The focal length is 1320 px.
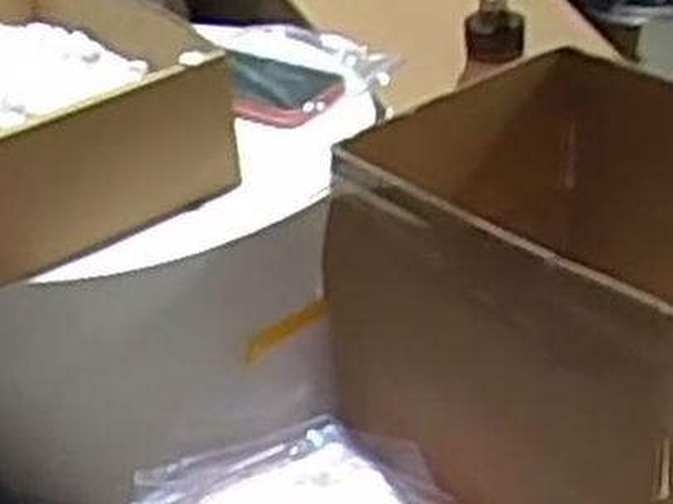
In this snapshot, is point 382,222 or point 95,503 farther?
point 95,503

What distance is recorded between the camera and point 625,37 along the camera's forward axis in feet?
4.80

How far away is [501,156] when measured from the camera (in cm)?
99.2

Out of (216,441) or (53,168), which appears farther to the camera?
(216,441)

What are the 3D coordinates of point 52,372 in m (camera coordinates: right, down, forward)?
(-0.193, 0.082, 0.896)

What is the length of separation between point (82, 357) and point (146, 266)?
76 mm

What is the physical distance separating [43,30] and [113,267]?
0.856ft

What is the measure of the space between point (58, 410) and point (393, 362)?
0.23 m

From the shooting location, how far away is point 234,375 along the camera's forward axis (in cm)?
93.1

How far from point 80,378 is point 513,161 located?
0.36 m

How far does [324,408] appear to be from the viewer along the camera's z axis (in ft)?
3.17

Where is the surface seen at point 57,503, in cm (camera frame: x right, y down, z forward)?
(-20.3, 18.2, 95.3)

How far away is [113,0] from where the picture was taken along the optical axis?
1.04 metres

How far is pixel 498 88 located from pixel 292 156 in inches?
6.25

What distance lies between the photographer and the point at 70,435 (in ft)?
3.04

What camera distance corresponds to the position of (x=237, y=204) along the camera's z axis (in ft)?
3.08

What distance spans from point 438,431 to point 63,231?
29.6 cm

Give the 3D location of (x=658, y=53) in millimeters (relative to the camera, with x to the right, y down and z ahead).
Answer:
(351, -215, 1449)

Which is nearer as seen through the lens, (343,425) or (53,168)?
(53,168)

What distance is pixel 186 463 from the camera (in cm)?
92.5

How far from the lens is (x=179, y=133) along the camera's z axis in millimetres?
930
